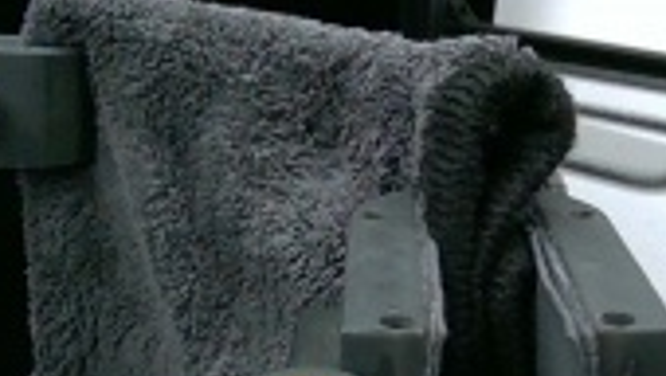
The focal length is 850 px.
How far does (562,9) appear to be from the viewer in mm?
1588

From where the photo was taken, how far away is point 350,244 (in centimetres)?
9.2

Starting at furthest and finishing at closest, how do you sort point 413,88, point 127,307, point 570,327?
point 127,307, point 413,88, point 570,327

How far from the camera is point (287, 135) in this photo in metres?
0.134

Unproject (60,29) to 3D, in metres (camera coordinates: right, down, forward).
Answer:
(-0.057, -0.033, 0.184)

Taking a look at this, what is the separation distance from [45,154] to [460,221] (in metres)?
0.115

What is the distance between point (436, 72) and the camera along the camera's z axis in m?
0.096

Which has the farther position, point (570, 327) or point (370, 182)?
point (370, 182)

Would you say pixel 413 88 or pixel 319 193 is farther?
pixel 319 193

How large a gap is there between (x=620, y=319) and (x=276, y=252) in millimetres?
66

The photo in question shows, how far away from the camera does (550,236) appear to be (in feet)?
0.307

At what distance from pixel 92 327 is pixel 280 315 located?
0.227 feet

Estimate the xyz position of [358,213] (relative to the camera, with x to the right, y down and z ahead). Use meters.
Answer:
(0.003, 0.003, 0.099)

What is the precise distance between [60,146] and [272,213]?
0.219 feet

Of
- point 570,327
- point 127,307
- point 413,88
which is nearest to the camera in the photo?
point 570,327

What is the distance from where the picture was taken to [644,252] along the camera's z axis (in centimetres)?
159.7

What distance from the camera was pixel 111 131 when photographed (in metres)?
0.179

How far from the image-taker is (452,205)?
9.3cm

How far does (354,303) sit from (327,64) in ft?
0.184

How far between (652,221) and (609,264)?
1.589m

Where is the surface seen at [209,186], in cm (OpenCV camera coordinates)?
(-2.1, 0.0, 15.3)

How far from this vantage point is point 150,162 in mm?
168
